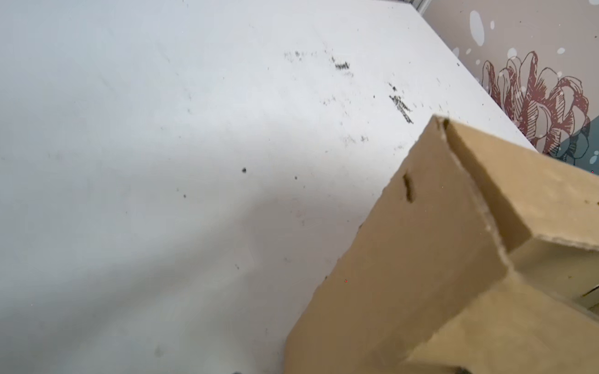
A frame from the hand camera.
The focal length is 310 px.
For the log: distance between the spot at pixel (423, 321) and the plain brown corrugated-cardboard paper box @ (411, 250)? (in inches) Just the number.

0.8

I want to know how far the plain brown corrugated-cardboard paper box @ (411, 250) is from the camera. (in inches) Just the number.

3.7

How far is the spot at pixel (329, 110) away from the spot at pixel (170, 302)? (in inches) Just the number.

9.3

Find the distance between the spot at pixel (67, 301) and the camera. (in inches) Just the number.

7.0

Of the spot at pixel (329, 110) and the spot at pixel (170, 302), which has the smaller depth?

spot at pixel (170, 302)

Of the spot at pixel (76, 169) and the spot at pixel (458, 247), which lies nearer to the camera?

spot at pixel (458, 247)

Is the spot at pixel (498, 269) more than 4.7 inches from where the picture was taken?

no

